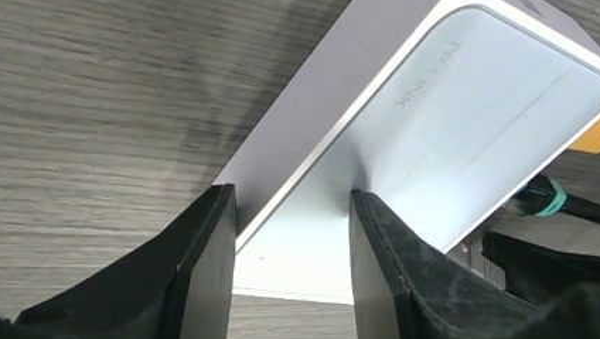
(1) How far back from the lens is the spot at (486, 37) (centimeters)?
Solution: About 11.4 centimeters.
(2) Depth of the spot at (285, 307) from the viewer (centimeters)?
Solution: About 23.3 centimeters.
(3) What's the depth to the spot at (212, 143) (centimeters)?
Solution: About 15.5 centimeters.
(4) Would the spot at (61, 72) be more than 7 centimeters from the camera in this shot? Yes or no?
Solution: Yes.
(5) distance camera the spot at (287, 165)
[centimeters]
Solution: About 13.4 centimeters.
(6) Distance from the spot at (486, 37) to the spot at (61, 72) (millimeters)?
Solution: About 86 millimeters.
